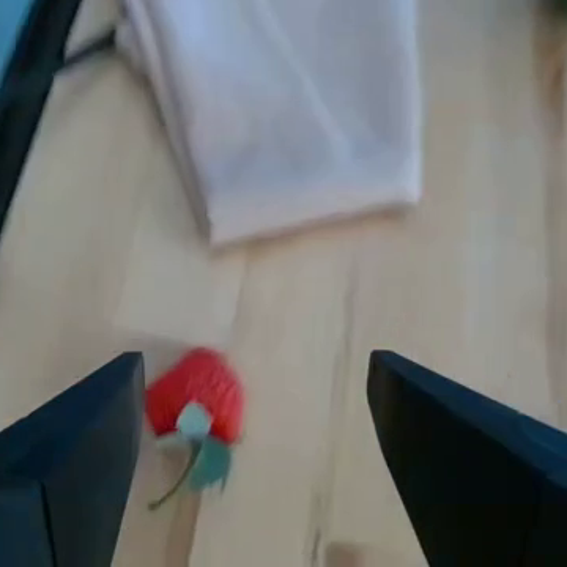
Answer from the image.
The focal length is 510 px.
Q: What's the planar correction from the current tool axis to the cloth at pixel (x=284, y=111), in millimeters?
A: It's 19 millimeters right and 50 millimeters up in the gripper's frame.
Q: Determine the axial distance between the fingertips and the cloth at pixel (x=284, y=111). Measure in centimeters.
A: 11.8 centimeters or so.
